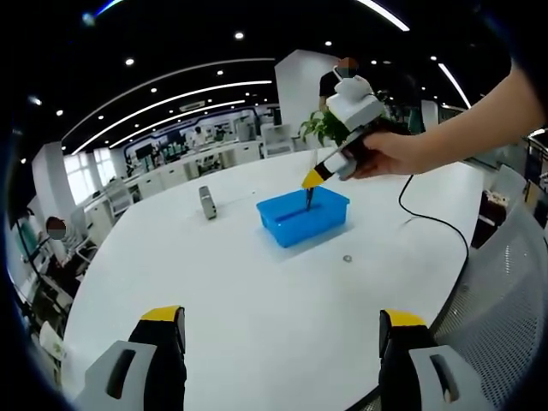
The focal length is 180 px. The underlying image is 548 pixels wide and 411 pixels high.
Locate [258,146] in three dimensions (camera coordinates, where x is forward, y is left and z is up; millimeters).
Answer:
(2583, 407, 1161)

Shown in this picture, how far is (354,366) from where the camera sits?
0.454ft

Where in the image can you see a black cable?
(430, 217)

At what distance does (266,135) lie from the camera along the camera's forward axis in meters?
2.615

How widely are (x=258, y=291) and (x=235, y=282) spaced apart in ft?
0.146

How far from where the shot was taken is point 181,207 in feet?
1.955

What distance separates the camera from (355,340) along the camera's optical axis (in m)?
0.166

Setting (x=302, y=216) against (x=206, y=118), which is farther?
(x=206, y=118)

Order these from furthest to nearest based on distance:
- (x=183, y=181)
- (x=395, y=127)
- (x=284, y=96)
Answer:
(x=284, y=96) > (x=183, y=181) > (x=395, y=127)

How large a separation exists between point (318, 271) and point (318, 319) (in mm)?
85

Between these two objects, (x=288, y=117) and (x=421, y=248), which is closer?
(x=421, y=248)

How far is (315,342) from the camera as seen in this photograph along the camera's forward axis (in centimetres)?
17.3

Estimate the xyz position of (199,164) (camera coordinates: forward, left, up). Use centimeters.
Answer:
(395.3, 211.4, 142.8)

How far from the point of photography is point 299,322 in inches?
7.91

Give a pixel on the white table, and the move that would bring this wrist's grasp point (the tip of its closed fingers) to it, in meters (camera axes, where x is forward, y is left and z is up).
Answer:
[215, 283], offset (0.156, 0.118, -0.042)

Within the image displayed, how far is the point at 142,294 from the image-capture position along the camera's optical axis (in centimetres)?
24.6

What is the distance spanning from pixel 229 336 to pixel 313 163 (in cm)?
81.3

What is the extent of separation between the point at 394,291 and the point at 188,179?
2853 mm

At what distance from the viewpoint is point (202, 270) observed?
302 millimetres
